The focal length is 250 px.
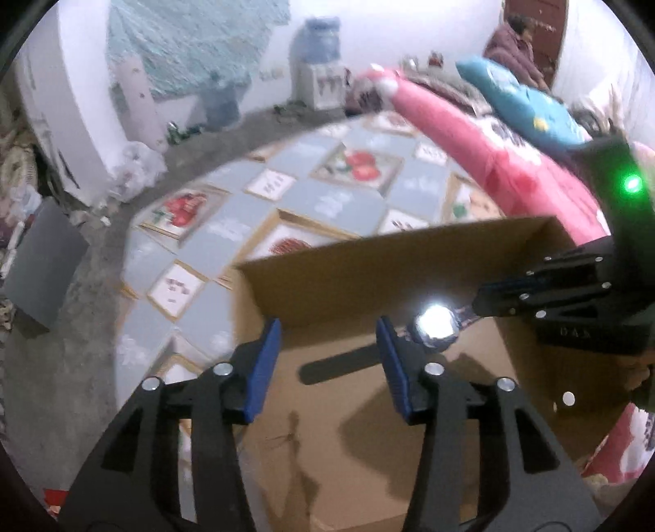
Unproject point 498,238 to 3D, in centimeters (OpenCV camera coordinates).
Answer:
(15.4, -2.0, 19.1)

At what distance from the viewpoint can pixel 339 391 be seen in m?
0.199

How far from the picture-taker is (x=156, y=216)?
327 mm

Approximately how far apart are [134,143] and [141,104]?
0.283 meters

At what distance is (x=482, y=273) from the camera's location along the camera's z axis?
0.236 m

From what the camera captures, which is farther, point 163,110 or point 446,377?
point 163,110

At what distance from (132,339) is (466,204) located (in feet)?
1.596

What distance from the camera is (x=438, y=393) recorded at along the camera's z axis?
2.48 inches

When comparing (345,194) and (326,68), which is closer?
(345,194)

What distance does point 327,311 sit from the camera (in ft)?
0.721

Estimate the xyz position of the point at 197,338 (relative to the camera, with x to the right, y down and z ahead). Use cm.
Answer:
(-13.7, 8.1, 22.5)

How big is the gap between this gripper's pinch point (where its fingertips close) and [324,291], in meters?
0.066

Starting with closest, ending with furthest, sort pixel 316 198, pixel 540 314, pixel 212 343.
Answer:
pixel 540 314, pixel 212 343, pixel 316 198

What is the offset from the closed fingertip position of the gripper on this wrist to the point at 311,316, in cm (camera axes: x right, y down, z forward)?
(-1.6, 1.6, 9.2)

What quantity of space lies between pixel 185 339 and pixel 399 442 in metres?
0.231

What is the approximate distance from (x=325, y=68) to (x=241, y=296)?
6.130ft

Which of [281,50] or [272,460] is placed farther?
[281,50]

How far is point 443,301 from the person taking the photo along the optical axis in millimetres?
245

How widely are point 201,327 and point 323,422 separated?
0.508ft

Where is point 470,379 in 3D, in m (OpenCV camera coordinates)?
(0.138, 0.116, 0.198)

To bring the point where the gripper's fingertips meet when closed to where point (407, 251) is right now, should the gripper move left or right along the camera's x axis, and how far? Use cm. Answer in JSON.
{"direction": "right", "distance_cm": 5.8}

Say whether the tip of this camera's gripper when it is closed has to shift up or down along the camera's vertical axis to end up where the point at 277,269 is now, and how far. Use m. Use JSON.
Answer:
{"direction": "up", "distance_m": 0.029}

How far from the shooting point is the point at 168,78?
113.0cm

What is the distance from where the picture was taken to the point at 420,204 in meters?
0.337

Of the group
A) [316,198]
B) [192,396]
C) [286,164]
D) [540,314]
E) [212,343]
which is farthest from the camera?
[286,164]

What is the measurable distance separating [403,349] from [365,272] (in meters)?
0.101

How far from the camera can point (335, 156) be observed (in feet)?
1.332
